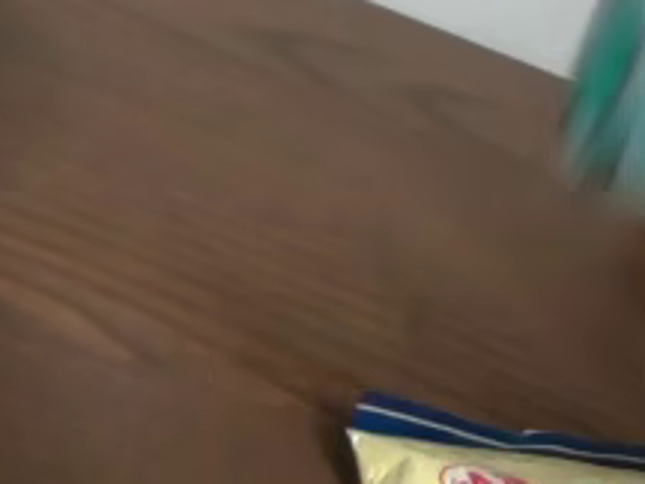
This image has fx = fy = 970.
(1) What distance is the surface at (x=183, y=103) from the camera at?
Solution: approximately 44.4 centimetres
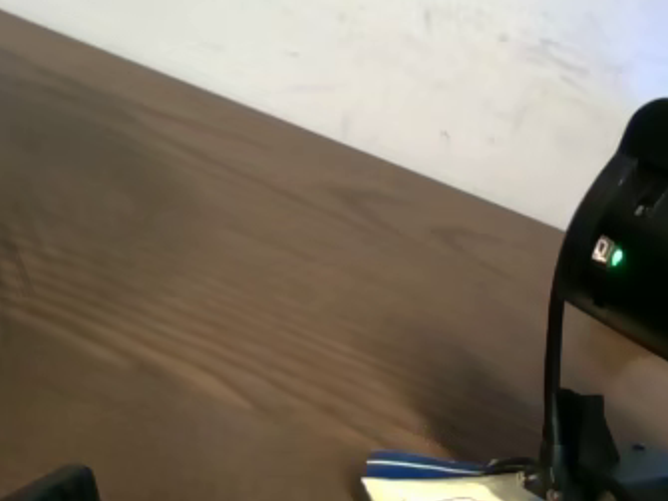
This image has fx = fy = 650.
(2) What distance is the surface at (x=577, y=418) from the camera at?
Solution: approximately 23.1 centimetres
